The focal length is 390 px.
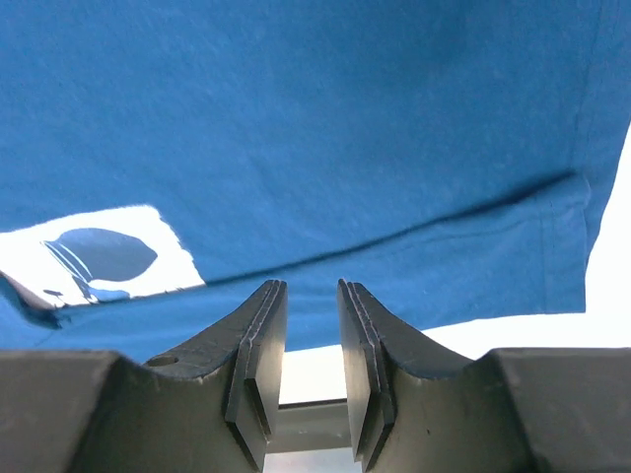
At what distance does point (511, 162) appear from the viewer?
212 millimetres

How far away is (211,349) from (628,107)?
22.6 centimetres

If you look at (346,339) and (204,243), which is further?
(204,243)

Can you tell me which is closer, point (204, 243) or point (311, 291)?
point (204, 243)

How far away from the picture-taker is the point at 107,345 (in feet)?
1.145

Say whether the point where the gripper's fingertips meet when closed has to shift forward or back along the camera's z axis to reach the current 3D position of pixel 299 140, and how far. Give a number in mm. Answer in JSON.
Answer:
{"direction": "forward", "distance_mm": 56}

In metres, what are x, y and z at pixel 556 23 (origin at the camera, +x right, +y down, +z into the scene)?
(0.104, -0.091, 0.164)

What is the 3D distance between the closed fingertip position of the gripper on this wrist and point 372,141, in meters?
0.095

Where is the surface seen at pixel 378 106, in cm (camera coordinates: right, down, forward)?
(3.2, -6.4, 19.2)

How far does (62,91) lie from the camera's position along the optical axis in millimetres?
189

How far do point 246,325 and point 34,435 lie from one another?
0.216 feet

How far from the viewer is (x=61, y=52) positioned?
17.6 centimetres

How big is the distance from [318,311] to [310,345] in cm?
4.9

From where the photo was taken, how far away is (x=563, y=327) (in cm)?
31.9

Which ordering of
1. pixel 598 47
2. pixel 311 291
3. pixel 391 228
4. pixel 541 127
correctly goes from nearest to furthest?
1. pixel 598 47
2. pixel 541 127
3. pixel 391 228
4. pixel 311 291

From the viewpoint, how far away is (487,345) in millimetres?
340

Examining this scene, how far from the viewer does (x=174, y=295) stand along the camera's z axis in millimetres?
297

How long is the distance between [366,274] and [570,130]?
0.146m

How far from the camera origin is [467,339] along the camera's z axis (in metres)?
0.334

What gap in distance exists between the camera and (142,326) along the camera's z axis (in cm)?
32.7

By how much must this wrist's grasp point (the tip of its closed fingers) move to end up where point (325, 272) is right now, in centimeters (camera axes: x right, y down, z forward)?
(1.2, 0.7, 12.3)

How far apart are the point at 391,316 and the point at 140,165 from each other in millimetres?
177

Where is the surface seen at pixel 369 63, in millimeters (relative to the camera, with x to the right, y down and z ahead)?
(26, -79, 178)

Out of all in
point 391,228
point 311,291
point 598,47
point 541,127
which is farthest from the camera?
point 311,291

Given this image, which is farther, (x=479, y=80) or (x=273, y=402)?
(x=479, y=80)

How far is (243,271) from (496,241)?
169 mm

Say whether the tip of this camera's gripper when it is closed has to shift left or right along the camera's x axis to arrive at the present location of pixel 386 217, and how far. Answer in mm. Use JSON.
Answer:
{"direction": "right", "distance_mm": 48}
